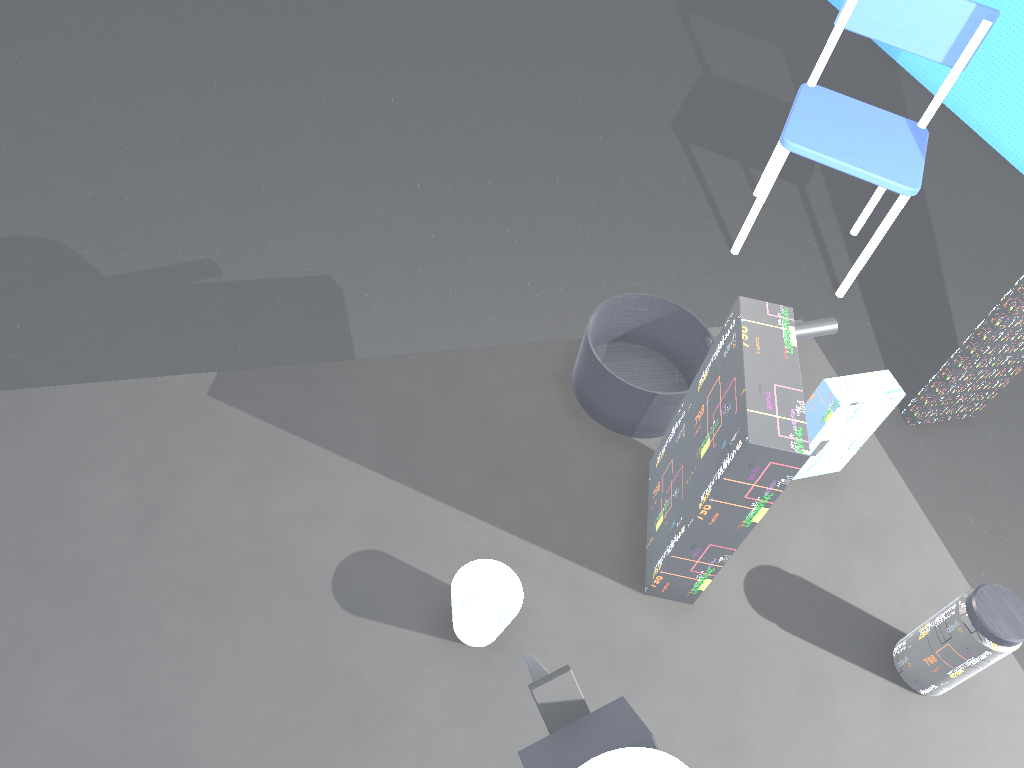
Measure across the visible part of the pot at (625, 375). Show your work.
True span ≈ 19.4 cm
Edge pixels: (600, 424), (667, 299)
Apparent span = sqrt((667 - 600)^2 + (424 - 299)^2) = 142 px
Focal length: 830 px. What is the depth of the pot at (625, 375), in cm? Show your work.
Depth = focal length * true span / apparent span = 830 * 19.4 / 142 = 113.4 cm
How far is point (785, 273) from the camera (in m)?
2.846
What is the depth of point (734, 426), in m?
0.738
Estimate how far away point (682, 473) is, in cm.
87.4
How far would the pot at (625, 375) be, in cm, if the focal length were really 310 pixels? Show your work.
Depth = focal length * true span / apparent span = 310 * 19.4 / 142 = 42.4 cm
